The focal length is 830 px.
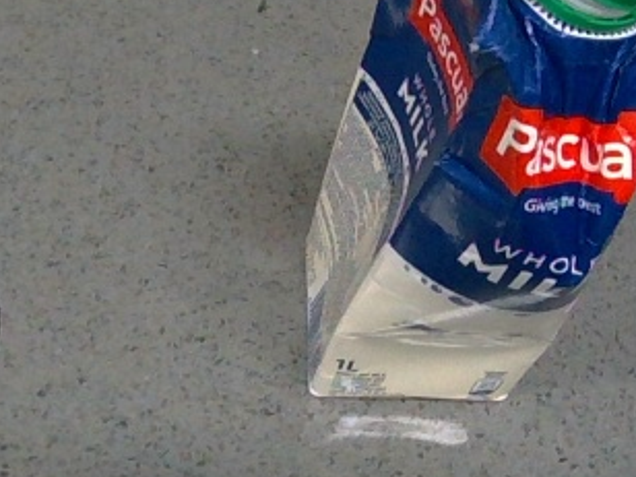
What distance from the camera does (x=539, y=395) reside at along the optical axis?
323 mm

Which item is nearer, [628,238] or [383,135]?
[383,135]

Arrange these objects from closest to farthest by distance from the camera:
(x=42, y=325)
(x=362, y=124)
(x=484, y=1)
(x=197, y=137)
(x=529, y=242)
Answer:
(x=484, y=1) < (x=529, y=242) < (x=362, y=124) < (x=42, y=325) < (x=197, y=137)

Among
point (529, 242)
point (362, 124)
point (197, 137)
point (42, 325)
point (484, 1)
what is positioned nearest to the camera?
point (484, 1)

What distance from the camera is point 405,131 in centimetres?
23.3

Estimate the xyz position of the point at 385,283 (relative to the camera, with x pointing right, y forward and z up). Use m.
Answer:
(0.018, 0.228, -0.012)

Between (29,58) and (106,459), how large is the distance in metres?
0.20

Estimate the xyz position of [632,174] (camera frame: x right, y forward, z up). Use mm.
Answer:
(65, 175, 14)

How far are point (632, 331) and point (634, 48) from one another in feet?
0.65

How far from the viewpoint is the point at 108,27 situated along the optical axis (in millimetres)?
398

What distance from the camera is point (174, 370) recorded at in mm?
305

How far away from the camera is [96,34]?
396 mm

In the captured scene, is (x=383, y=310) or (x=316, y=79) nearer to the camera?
(x=383, y=310)

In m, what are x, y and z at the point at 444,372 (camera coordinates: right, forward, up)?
(0.043, 0.290, -0.045)

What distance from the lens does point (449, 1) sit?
0.18 metres

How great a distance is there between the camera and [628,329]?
1.132 feet

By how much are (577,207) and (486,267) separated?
1.04 inches

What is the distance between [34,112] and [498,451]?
9.43 inches

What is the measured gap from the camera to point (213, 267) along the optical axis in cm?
33.1

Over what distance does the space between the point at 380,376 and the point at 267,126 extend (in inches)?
5.42

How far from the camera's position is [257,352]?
314mm

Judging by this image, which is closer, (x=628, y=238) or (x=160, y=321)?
(x=160, y=321)

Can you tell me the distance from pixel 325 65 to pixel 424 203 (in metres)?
0.22
